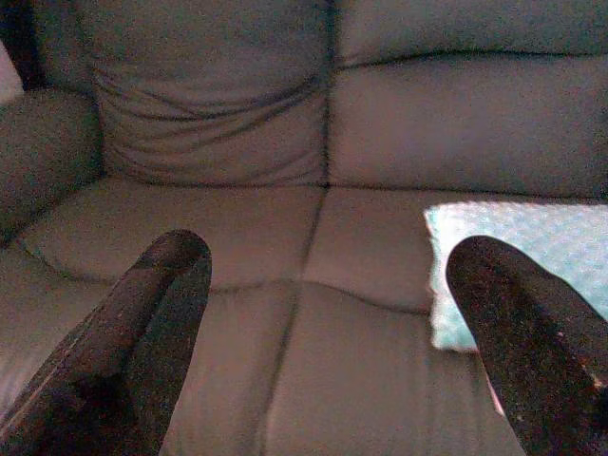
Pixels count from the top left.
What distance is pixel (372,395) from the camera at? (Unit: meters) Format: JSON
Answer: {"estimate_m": 0.415}
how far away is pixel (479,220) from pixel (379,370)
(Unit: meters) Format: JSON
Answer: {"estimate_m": 0.232}
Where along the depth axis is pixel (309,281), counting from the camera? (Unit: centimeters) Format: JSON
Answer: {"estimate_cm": 57.8}
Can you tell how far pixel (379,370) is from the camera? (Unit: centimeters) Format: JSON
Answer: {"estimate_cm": 43.4}
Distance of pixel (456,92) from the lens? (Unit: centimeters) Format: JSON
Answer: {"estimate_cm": 70.2}
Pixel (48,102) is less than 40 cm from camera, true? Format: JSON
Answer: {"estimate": false}
